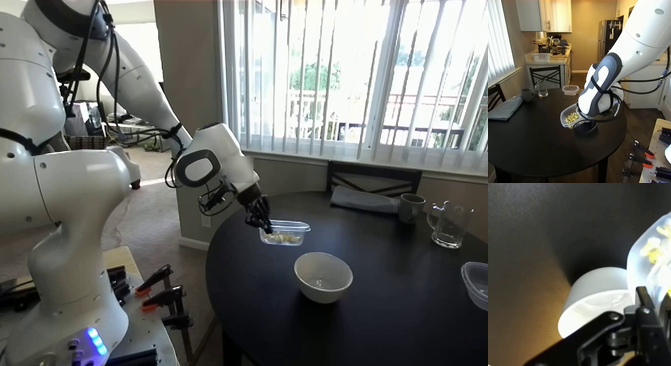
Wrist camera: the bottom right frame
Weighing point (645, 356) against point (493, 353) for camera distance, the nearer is point (645, 356).
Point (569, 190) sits 10 inches from the camera.
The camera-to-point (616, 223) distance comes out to 12 inches.
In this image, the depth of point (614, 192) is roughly 11 inches.
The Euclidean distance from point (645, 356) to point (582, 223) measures 9 inches.
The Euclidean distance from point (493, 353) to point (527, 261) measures 11 inches.
